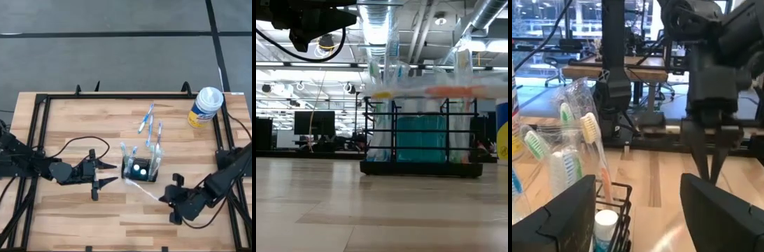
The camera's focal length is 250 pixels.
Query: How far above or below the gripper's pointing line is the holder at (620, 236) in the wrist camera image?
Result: 0.130 metres down.
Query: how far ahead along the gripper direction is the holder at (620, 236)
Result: About 0.112 metres.
